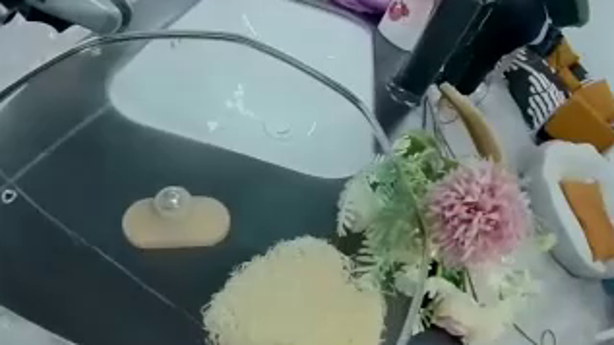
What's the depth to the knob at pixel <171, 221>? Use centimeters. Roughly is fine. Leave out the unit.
20

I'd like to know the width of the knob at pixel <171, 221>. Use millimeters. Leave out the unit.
45

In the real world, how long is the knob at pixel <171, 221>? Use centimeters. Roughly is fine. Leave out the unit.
8

